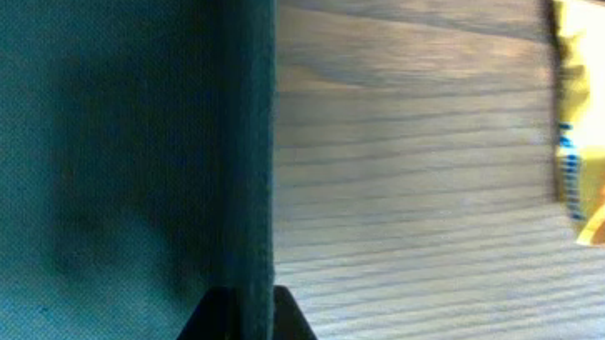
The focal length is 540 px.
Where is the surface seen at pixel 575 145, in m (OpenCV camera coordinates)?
(0.081, -0.008, 0.171)

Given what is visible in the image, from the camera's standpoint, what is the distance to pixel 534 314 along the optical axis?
181mm

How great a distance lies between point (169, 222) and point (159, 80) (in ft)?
0.120

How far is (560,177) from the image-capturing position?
18.2cm

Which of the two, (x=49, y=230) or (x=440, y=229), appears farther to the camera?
(x=440, y=229)

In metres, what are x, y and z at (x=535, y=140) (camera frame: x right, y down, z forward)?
(0.073, -0.010, 0.179)

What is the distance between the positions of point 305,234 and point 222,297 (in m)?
0.070

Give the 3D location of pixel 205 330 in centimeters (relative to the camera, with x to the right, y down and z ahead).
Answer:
(-1.4, 2.2, 7.6)

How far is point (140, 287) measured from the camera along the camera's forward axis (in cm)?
13.7

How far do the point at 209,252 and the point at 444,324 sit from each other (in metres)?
0.078

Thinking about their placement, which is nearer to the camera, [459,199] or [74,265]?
[74,265]

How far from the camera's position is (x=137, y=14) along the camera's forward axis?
13.1 centimetres

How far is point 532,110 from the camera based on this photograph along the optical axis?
0.586ft

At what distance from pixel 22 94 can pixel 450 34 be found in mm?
125

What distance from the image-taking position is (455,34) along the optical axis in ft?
0.557

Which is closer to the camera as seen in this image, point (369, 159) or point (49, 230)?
point (49, 230)

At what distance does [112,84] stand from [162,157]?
0.023 m

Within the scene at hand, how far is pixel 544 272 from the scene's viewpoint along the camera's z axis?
0.182m

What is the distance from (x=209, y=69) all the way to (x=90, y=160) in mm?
38

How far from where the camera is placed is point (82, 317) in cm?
13.3

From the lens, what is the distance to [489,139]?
17.5 cm
